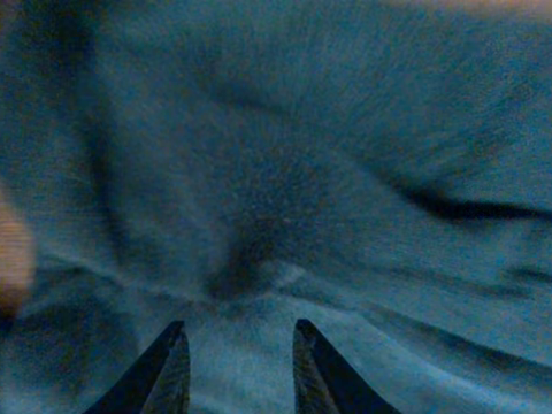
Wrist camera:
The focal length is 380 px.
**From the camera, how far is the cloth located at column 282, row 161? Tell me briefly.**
12.0 cm or so.

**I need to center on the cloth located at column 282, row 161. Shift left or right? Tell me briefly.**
My answer: right.

